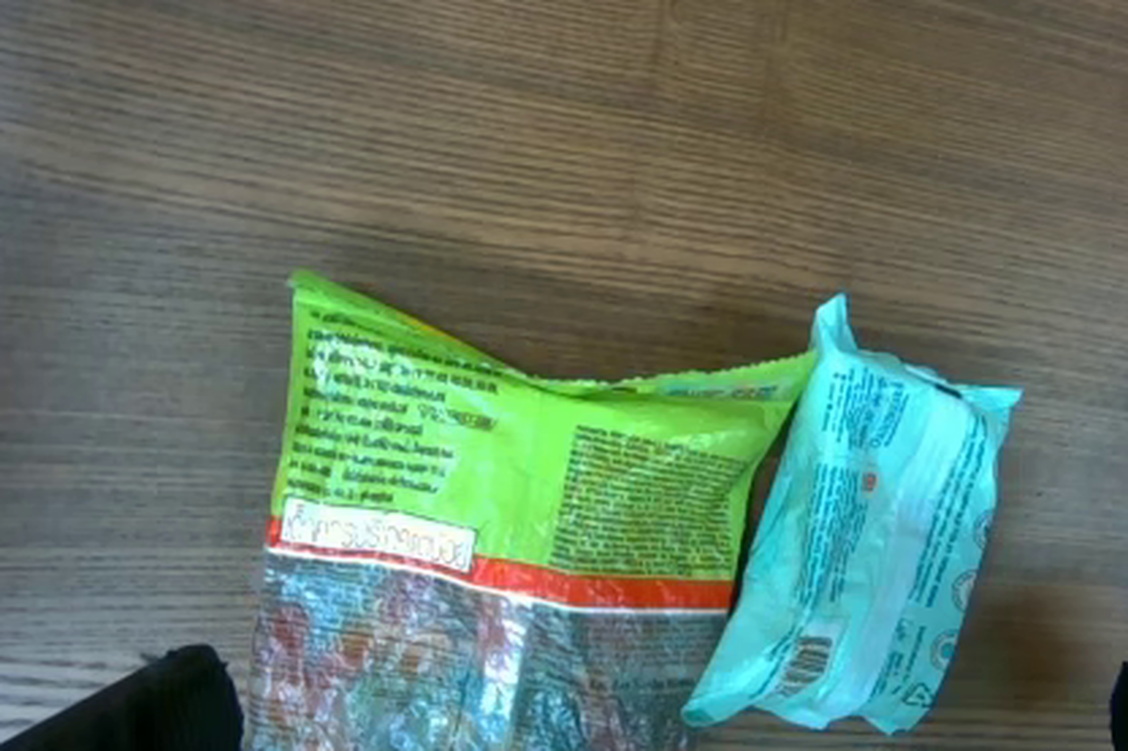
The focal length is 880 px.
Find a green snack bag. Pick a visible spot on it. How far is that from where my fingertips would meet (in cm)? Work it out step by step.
Where the fingertips would meet: pixel (673, 693), depth ≈ 9.5 cm
Green snack bag: pixel (505, 513), depth ≈ 22.9 cm
Ahead = object depth - fingertip depth = 22.9 - 9.5 = 13.4 cm
Right of the fingertips ≈ -4.5 cm
Down from the fingertips ≈ 0.0 cm
Straight-line distance = √(ahead² + right² + down²) = √(13.4² + (-4.5)² + 0.0²) = 14.1 cm
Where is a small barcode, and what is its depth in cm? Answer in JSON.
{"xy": [806, 665], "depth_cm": 24.6}
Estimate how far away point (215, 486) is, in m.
0.237
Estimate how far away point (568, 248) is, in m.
0.260
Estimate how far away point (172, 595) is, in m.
0.235
